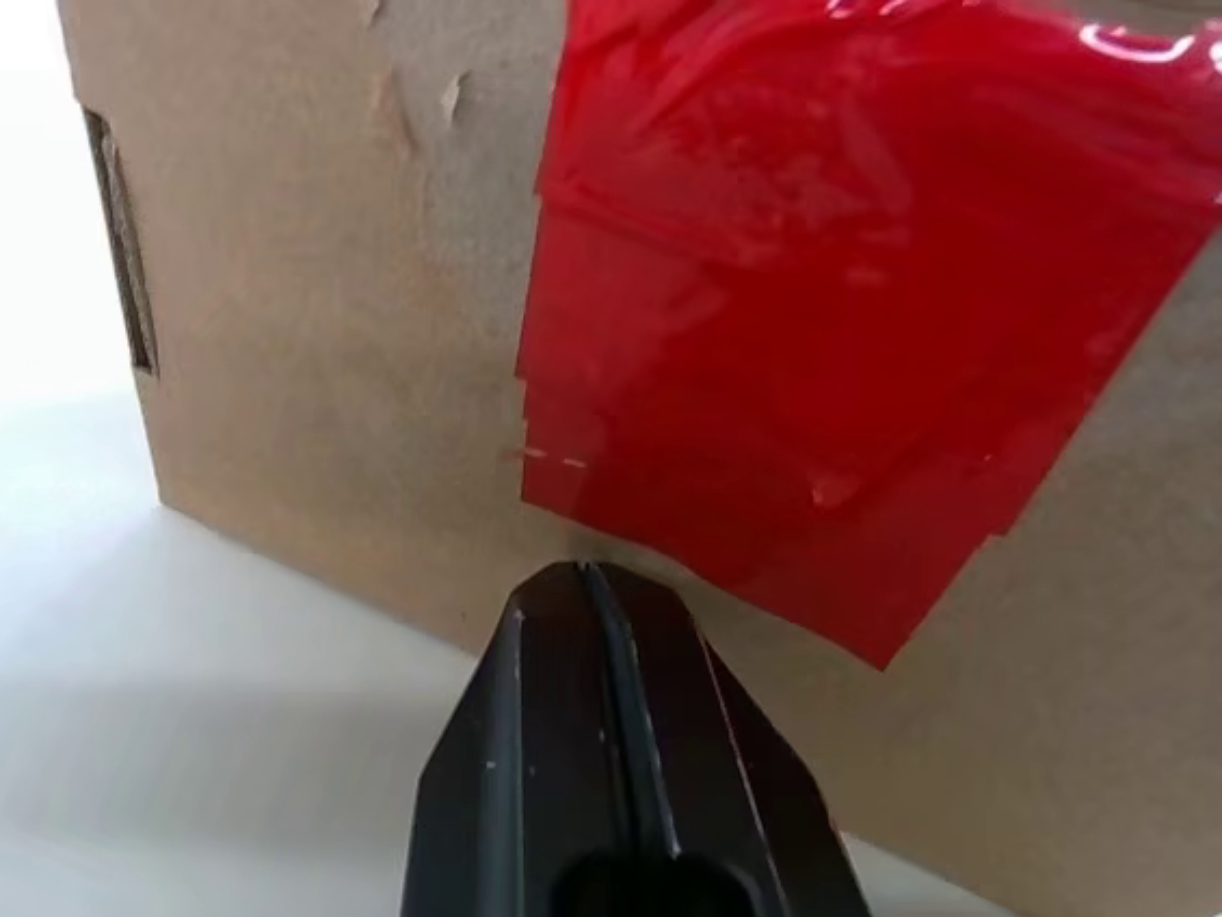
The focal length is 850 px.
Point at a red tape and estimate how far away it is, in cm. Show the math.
Position in the image: (833, 306)
Endpoints: (528, 288), (1125, 354)
Span in pixels = sqrt((1125 - 528)**2 + (354 - 288)**2) = 601 px
Actual span ~ 4.6 cm
Depth = focal length * actual span / span in pixels = 850 * 4.6 / 601 = 6.5 cm
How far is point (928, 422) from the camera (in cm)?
6.5
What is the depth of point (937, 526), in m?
0.071
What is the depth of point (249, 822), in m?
0.097
